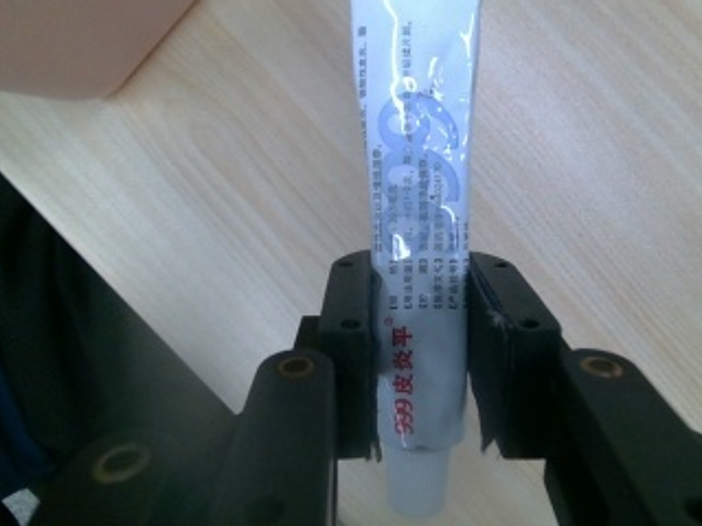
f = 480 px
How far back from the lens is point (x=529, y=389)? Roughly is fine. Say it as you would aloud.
Seven centimetres.
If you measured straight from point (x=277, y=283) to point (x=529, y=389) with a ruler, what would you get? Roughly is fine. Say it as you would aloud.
Thirteen centimetres.
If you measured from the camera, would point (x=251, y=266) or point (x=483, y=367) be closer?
Point (x=483, y=367).
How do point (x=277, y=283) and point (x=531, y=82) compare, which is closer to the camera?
Point (x=531, y=82).
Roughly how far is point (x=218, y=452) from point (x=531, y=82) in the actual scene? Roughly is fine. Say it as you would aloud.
Fifteen centimetres.
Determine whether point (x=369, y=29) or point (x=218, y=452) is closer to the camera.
Point (x=218, y=452).
